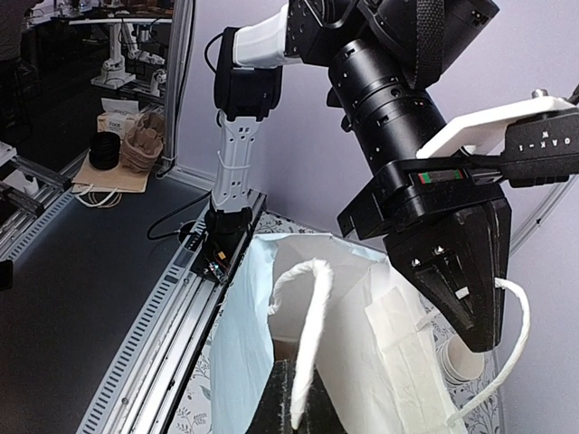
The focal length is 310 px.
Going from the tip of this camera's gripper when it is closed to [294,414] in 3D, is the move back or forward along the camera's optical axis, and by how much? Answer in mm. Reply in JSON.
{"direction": "back", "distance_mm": 30}

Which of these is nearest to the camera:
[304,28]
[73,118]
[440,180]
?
[440,180]

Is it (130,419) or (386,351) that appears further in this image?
(130,419)

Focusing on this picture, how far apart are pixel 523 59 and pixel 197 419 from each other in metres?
0.929

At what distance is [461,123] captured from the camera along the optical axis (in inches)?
4.52

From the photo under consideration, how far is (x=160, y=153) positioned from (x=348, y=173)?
0.524 meters

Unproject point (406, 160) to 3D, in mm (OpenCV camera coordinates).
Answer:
(51, -24, 128)

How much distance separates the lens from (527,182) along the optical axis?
0.097 metres

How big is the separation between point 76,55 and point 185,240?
13.094 ft

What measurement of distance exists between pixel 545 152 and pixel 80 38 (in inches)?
179.06

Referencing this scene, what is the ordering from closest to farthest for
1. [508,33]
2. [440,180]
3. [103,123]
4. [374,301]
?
[440,180], [374,301], [508,33], [103,123]

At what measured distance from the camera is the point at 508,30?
438 mm

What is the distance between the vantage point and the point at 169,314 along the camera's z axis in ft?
1.774

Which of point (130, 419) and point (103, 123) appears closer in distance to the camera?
point (130, 419)

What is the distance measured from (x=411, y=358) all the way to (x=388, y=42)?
208mm

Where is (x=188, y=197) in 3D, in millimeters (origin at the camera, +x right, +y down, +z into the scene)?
(-268, -45, 778)

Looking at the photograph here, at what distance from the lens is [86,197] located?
0.673m

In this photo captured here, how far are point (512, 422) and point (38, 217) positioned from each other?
4.103 feet

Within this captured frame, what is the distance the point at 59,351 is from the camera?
41.0 cm

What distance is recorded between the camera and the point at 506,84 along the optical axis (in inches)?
20.20

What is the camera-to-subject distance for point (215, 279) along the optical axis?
0.620 metres

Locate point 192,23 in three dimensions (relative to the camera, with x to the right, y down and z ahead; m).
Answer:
(-0.221, -0.429, 0.575)

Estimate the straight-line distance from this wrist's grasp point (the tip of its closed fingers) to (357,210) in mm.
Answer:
91

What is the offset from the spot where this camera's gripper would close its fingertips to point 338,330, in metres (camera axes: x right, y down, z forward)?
(0.040, 0.048, 0.159)

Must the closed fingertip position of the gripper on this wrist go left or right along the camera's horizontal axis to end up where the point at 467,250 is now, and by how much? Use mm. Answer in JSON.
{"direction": "right", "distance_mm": 80}

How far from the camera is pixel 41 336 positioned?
1.353ft

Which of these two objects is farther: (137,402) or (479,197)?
(137,402)
